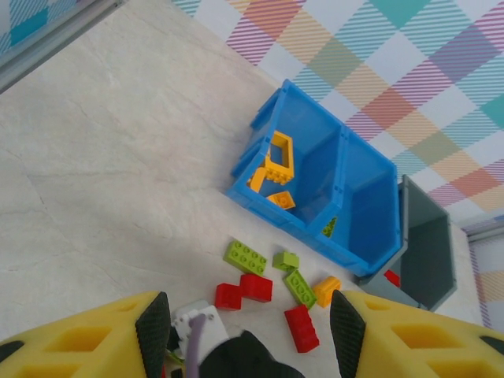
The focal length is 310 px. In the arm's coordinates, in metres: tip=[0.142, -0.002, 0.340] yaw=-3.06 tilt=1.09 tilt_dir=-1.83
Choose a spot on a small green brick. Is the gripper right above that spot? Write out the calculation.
Small green brick: pixel (240, 256)
Where the gripper would land: (83, 355)
Gap right in the picture ≈ 0.182 m
Gap up in the picture ≈ 0.137 m
Picture right, in the arm's axes = (cos(yaw), sin(yaw)) = (cos(-3.06), sin(-3.06)) = (-0.997, -0.082)
Picture up, in the arm's axes = (-sin(yaw), cos(yaw)) = (0.082, -0.997)
Move = gap right × picture right + gap up × picture up = 0.182 × (-0.997, -0.082) + 0.137 × (0.082, -0.997) = (-0.170, -0.152) m
Goal = tip + move = (0.142, -0.002) + (-0.170, -0.152) = (-0.028, -0.154) m
Distance to move = √((-0.170)² + (-0.152)²) = 0.228 m
Lined up (within 0.02 m)? 0.228 ≥ 0.02, so no
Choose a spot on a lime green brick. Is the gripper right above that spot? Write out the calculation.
Lime green brick: pixel (286, 261)
Where the gripper would land: (83, 355)
Gap right in the picture ≈ 0.258 m
Gap up in the picture ≈ 0.137 m
Picture right, in the arm's axes = (cos(yaw), sin(yaw)) = (cos(-3.06), sin(-3.06)) = (-0.997, -0.082)
Picture up, in the arm's axes = (-sin(yaw), cos(yaw)) = (0.082, -0.997)
Move = gap right × picture right + gap up × picture up = 0.258 × (-0.997, -0.082) + 0.137 × (0.082, -0.997) = (-0.246, -0.158) m
Goal = tip + move = (0.142, -0.002) + (-0.246, -0.158) = (-0.104, -0.160) m
Distance to move = √((-0.246)² + (-0.158)²) = 0.292 m
Lined up (within 0.02 m)? 0.292 ≥ 0.02, so no
